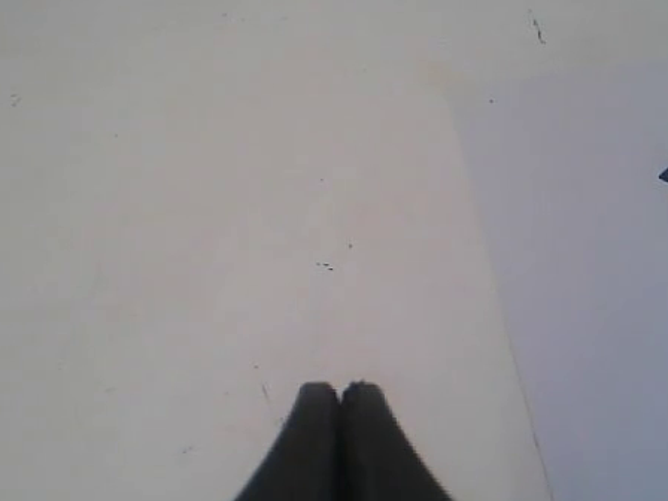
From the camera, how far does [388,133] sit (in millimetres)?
382

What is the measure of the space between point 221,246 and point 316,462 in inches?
9.83

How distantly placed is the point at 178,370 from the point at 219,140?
15.1 cm

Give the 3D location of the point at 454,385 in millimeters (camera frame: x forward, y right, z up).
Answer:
(267, 44, -49)

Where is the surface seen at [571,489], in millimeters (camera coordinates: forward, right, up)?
(235, 75, -76)

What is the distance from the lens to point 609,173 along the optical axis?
0.34 m

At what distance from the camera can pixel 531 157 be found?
35.7 cm

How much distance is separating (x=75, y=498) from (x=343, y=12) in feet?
1.13

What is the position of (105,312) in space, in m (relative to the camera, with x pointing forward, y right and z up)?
(0.311, -0.097, -0.026)

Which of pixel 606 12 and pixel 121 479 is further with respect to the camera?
pixel 606 12

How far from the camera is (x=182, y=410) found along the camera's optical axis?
0.27m

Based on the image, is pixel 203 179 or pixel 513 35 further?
pixel 513 35

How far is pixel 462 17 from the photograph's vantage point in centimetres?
46.0

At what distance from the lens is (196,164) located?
0.38 meters

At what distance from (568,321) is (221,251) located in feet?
0.50

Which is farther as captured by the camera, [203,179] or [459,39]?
[459,39]

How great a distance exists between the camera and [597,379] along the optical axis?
0.26m

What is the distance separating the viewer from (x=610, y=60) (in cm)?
40.8

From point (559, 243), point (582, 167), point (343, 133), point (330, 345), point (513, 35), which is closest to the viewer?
point (330, 345)

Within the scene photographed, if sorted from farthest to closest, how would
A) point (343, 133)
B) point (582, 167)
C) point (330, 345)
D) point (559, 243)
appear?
point (343, 133), point (582, 167), point (559, 243), point (330, 345)

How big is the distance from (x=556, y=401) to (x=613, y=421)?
0.062ft

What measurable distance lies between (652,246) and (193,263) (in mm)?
196

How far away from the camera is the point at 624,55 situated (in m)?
0.41
